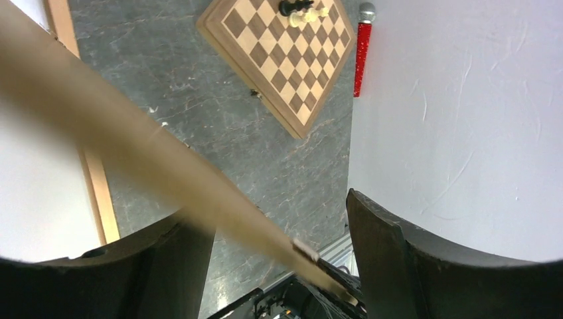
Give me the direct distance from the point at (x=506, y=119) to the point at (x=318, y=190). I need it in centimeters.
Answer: 41.7 cm
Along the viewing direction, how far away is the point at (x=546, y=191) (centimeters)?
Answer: 55.1 cm
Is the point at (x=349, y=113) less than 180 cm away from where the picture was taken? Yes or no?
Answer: yes
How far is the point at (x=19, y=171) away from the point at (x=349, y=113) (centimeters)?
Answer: 64.0 cm
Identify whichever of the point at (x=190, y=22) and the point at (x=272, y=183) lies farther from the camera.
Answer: the point at (x=272, y=183)
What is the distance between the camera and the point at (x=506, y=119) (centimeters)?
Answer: 57.5 cm
